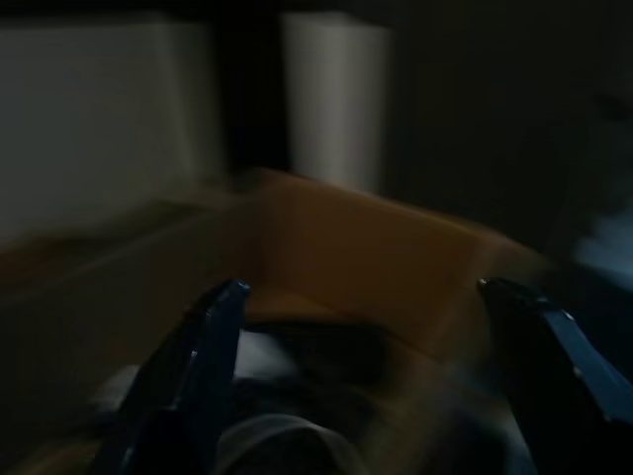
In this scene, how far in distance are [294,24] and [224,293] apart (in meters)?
0.943

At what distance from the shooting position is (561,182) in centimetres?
91.6

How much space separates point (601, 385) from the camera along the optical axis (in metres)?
0.066

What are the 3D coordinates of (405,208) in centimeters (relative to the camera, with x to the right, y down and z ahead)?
(9.4, -3.0, 45.2)

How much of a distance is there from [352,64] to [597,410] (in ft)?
3.211

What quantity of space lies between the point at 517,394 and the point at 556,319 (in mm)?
20

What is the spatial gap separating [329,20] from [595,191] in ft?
2.333

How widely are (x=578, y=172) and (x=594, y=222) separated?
133 mm

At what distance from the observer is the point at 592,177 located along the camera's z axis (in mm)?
895

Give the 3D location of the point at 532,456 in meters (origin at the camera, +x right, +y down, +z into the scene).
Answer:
(0.041, 0.043, 0.077)

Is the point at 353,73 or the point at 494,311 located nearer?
the point at 494,311

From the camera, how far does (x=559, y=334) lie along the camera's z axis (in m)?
0.075

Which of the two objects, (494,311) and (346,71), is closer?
(494,311)

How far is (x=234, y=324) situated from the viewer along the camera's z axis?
0.312 feet

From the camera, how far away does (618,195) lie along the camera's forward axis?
0.907 metres

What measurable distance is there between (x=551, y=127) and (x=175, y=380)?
3.301ft

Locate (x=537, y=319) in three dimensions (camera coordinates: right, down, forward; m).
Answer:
(0.044, 0.017, 0.081)

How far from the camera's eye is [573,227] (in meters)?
0.947

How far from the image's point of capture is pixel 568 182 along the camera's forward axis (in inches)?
35.90

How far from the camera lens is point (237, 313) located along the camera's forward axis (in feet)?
0.320
